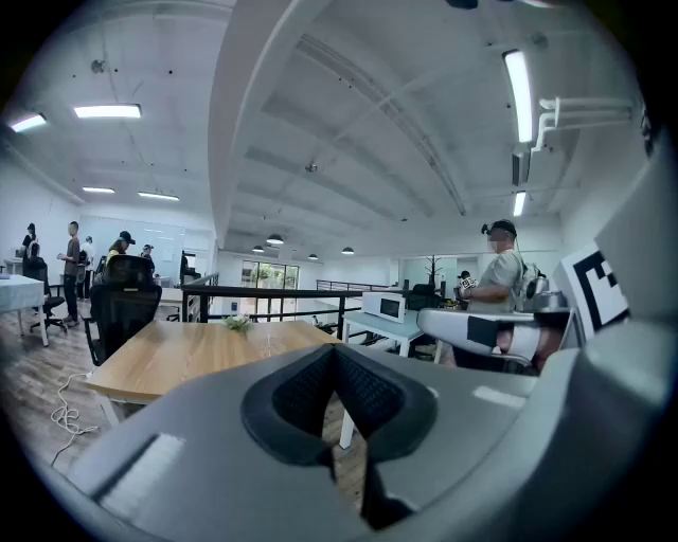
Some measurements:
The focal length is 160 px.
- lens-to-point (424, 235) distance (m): 5.49
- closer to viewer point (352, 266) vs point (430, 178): point (430, 178)
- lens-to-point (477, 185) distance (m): 2.89
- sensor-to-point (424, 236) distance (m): 5.50
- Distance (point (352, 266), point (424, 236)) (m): 3.12
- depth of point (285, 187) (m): 4.22
